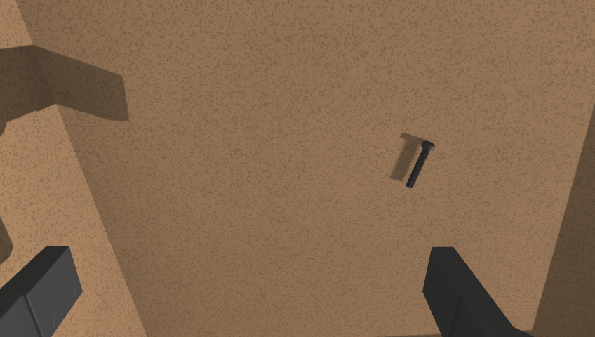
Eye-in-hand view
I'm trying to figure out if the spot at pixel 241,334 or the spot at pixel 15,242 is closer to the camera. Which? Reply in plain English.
The spot at pixel 15,242 sits closer.
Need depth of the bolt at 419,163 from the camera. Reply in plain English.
The bolt at 419,163 sits about 0.141 m away.
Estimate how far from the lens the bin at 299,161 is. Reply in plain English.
The depth is 0.145 m.
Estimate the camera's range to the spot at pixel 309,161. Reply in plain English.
Its depth is about 0.145 m.
